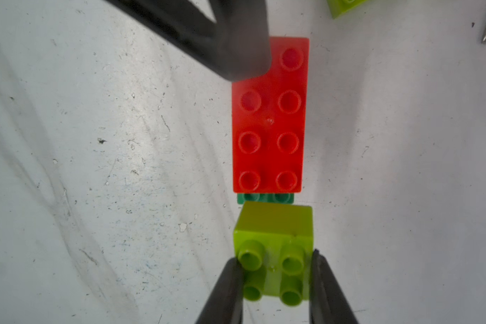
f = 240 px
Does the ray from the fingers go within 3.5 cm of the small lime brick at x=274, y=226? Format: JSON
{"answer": true}
